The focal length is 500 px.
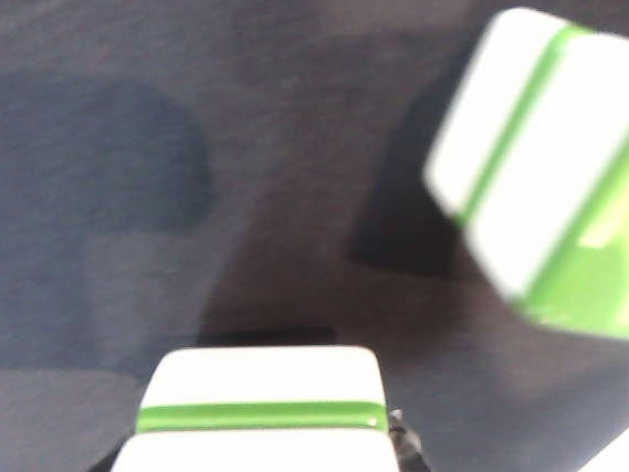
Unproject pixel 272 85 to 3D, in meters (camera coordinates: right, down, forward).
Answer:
(-0.007, -0.026, 0.085)

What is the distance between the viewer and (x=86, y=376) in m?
0.114

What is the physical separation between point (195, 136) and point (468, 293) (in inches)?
2.79

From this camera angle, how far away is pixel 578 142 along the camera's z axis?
0.060 m

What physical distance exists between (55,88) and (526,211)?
7.4 centimetres

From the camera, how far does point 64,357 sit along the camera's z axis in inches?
4.35

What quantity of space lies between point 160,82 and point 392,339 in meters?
0.078

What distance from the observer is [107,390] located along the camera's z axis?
11.8 cm

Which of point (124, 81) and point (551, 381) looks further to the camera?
point (551, 381)

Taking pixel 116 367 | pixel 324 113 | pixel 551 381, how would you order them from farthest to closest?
1. pixel 551 381
2. pixel 116 367
3. pixel 324 113

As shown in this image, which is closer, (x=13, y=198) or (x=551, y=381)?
(x=13, y=198)

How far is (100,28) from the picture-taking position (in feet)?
0.254

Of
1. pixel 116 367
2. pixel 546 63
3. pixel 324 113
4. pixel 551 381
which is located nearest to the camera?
pixel 546 63

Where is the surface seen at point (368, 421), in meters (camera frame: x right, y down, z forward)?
(0.009, 0.031, 0.085)

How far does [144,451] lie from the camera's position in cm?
8.4

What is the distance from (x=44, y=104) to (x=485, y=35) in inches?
2.91

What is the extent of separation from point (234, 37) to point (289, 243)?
4.1cm

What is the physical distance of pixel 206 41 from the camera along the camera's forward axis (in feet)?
0.264

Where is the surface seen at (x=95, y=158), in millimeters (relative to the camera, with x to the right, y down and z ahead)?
(-38, -13, 88)

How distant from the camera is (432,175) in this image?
0.095 meters

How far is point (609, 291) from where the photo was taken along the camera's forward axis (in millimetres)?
61

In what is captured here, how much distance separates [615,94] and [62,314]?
10.3 centimetres

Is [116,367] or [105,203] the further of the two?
[116,367]
